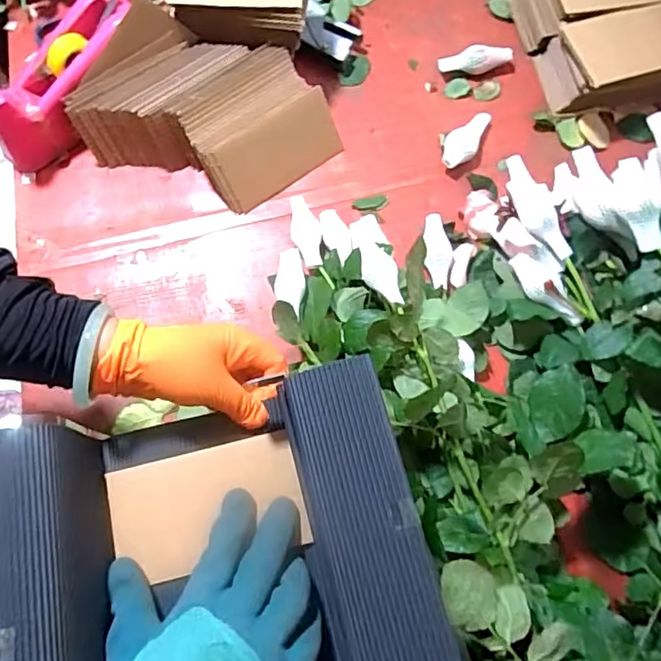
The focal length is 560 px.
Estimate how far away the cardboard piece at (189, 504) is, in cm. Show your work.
Edge pixels: (111, 534), (300, 485)
Real span ≈ 14.0 cm
Span in pixels = sqrt((300 - 111)^2 + (534 - 485)^2) = 195 px
Depth = focal length * real span / span in pixels = 560 * 14.0 / 195 = 40.2 cm
